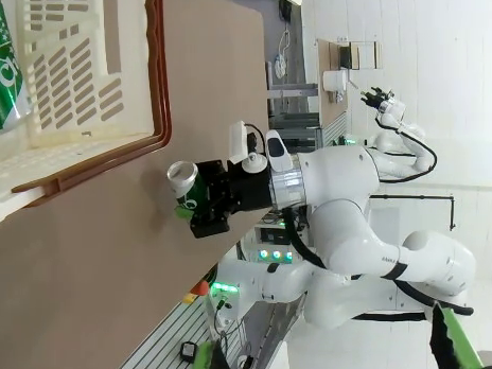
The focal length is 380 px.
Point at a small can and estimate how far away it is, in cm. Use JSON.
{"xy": [189, 188], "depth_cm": 57.6}
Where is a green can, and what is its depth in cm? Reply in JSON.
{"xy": [2, 92], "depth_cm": 26.1}
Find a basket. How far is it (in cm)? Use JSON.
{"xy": [90, 51], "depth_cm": 29.1}
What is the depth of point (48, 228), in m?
0.396
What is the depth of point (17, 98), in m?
0.278
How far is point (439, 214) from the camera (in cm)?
443.7
